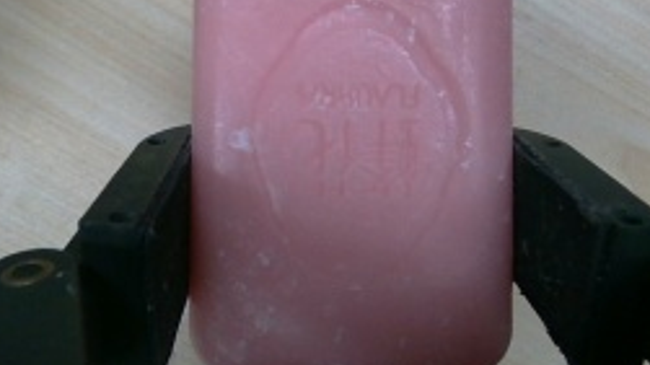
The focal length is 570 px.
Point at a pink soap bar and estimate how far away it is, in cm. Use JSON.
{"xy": [350, 270], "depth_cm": 8.3}
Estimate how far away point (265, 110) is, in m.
0.083
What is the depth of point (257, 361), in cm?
8.3
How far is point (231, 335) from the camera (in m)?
0.083
